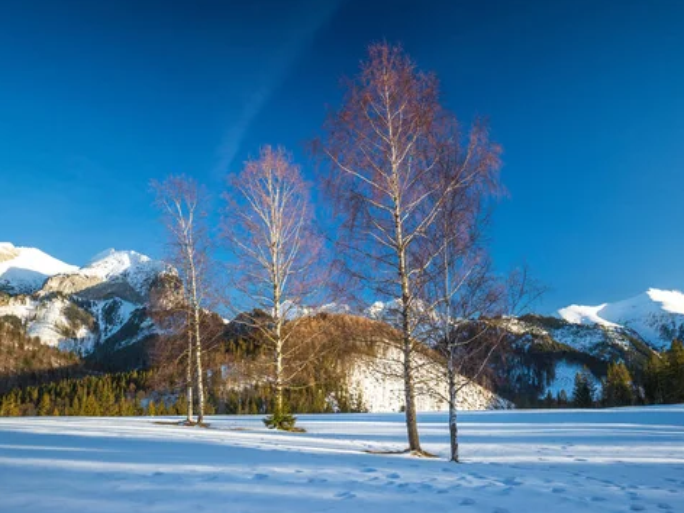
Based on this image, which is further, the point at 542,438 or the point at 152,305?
the point at 152,305

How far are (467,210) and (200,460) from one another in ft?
24.4

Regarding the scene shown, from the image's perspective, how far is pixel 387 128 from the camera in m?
10.9

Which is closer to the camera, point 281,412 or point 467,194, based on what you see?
point 467,194

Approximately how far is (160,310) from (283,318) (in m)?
6.80

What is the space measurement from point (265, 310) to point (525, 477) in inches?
414

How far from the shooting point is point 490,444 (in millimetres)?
14179

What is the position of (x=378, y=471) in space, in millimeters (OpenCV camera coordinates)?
(601, 3505, 7128)

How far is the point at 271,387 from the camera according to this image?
1595cm

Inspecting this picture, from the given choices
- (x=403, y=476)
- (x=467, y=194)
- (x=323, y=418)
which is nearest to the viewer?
(x=403, y=476)

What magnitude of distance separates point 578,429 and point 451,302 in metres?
13.5

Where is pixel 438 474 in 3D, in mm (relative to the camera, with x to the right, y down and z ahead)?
(1561, 3531, 7089)

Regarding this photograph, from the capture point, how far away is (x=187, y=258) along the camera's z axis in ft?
63.5

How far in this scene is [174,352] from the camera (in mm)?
19646

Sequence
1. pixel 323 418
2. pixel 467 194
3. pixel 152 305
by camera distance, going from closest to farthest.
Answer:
1. pixel 467 194
2. pixel 152 305
3. pixel 323 418

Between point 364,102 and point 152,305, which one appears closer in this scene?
point 364,102

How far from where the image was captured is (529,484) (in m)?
6.48

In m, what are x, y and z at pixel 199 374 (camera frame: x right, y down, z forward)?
(-6.23, 5.14, 18.93)

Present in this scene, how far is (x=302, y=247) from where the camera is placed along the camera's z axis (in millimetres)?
15639

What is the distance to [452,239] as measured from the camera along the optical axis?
32.4ft

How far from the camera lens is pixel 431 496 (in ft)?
17.7

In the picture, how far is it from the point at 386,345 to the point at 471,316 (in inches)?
82.2

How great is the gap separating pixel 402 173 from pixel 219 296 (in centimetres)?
988
